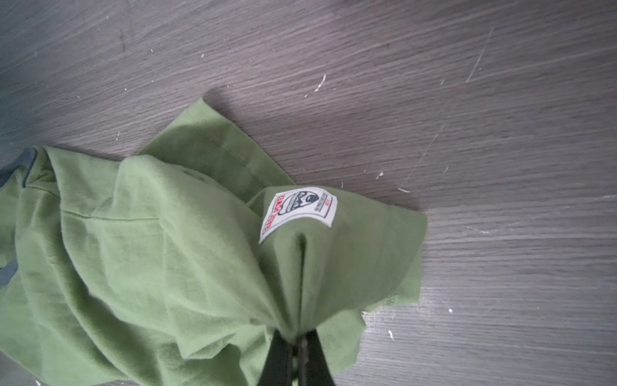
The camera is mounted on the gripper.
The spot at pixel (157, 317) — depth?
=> Roughly 6.8 inches.
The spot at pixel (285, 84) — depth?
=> Roughly 6.1 inches.
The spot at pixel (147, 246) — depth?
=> Roughly 6.8 inches.
